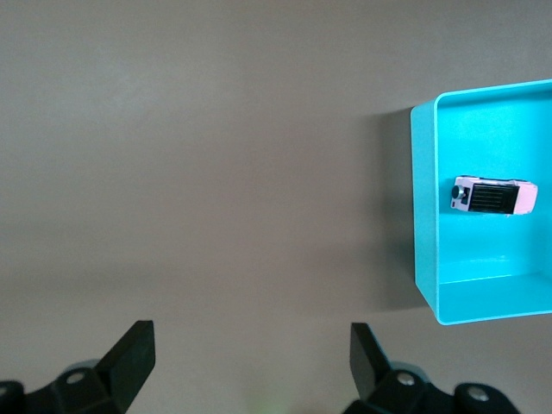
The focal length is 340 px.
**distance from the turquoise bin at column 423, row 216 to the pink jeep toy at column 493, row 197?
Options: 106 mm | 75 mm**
106 mm

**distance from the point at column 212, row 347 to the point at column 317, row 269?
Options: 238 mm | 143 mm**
238 mm

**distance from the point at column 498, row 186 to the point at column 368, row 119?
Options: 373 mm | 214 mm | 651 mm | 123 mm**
214 mm

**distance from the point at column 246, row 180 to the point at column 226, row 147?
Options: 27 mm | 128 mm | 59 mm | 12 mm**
59 mm

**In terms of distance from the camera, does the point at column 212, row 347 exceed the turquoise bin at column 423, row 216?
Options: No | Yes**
Yes

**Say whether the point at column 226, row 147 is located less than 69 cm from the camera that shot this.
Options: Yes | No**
Yes

